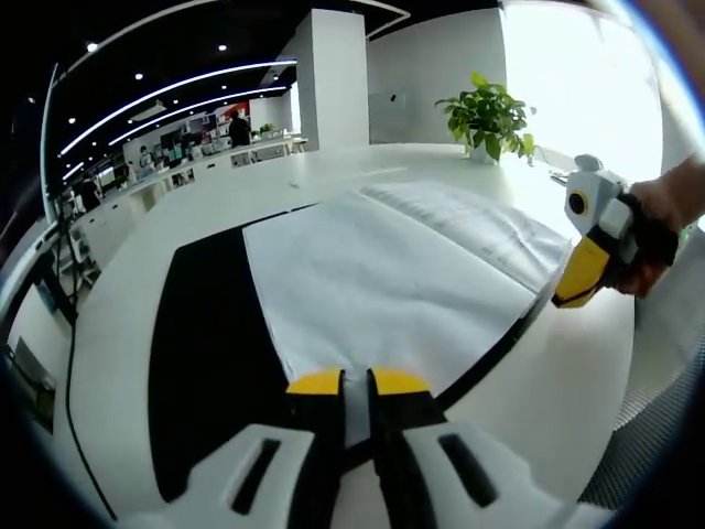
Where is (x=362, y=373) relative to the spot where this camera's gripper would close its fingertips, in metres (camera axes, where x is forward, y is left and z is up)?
(0.005, -0.001, -0.002)

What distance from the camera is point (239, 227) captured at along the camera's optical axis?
0.30 m

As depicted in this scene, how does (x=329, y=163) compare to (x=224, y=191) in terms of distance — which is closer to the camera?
(x=224, y=191)

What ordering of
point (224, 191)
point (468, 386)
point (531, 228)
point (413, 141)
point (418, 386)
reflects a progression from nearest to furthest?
point (418, 386)
point (468, 386)
point (531, 228)
point (224, 191)
point (413, 141)

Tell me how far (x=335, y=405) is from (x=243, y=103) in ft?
23.83

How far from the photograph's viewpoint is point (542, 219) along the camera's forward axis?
0.972ft

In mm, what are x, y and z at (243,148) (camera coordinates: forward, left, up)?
(2279, 1320, 1382)

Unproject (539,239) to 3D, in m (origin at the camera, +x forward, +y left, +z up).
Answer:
(0.218, -0.225, 0.031)

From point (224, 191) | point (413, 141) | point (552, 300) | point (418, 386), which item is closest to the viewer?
point (418, 386)

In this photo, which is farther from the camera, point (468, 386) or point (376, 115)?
point (376, 115)

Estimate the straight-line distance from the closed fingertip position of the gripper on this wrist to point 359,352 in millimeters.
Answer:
18

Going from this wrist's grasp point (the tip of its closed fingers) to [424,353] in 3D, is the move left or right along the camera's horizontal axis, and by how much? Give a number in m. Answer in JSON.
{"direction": "right", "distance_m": 0.038}

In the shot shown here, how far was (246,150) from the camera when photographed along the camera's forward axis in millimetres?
1955

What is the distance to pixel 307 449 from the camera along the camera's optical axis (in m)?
0.05

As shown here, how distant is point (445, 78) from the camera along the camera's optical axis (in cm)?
201.0

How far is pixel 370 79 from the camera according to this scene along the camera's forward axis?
2.98m

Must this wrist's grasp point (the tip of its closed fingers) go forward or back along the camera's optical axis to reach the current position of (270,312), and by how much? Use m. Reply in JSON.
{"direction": "forward", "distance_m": 0.049}

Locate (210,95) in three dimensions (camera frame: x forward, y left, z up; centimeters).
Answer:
(410.2, 392.3, 460.3)

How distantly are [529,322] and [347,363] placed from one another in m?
0.14

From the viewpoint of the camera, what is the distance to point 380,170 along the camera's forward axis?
0.54 metres

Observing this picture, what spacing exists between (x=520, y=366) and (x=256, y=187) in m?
0.56

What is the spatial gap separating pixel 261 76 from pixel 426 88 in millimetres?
4944

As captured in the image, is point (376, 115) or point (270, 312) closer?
point (270, 312)

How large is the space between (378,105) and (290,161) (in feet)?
10.23

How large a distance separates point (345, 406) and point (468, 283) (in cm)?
13.0

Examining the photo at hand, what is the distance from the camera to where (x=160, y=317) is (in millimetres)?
157

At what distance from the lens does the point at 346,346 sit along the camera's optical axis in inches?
5.37
